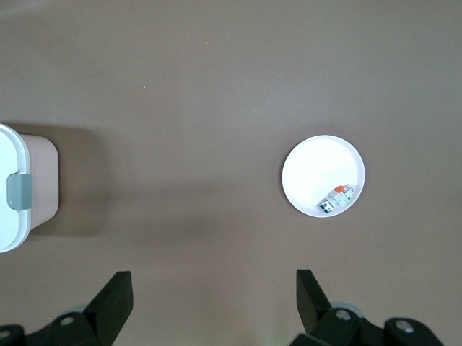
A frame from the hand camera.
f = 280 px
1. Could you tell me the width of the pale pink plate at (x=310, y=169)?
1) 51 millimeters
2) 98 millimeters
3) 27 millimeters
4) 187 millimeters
4
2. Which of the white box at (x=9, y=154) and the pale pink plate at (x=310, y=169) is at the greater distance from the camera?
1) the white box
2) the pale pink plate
2
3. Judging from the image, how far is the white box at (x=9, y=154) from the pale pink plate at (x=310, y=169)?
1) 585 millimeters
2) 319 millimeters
1
